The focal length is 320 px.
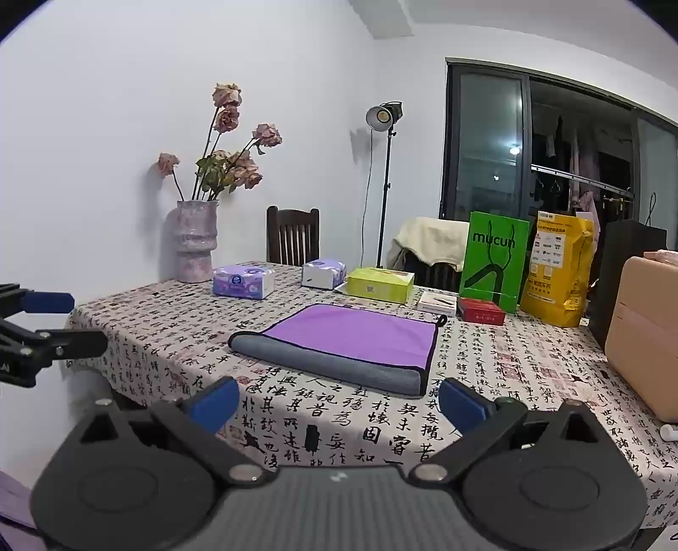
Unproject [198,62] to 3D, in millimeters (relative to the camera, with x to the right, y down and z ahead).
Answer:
(-471, -800, 723)

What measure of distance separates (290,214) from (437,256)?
0.818 meters

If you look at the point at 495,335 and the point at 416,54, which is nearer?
the point at 495,335

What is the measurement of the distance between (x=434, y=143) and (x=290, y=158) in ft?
4.108

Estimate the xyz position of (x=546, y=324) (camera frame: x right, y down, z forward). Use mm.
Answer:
(569, 53, 744)

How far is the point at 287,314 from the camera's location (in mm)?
664

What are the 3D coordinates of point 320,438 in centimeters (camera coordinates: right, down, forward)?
(-2.4, 15.1, 33.5)

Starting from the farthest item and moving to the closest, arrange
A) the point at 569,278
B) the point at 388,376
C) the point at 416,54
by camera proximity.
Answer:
the point at 416,54 > the point at 569,278 > the point at 388,376

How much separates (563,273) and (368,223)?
157.8cm

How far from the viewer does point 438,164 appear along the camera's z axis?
206.9 cm

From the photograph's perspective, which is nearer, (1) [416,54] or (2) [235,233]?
(2) [235,233]

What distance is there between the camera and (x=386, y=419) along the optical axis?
0.340 meters

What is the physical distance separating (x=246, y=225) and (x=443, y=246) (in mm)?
1050

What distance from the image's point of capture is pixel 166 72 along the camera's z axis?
25.11 inches

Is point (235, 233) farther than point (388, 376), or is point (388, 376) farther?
point (235, 233)

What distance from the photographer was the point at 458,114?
1.980 meters

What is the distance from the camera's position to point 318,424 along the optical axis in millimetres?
333

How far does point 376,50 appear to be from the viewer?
1944mm

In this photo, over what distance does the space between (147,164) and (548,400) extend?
105.3 centimetres

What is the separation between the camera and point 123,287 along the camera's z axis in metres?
0.720

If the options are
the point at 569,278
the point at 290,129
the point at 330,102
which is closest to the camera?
the point at 569,278

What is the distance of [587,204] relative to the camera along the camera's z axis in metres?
2.155

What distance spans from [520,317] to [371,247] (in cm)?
149.6
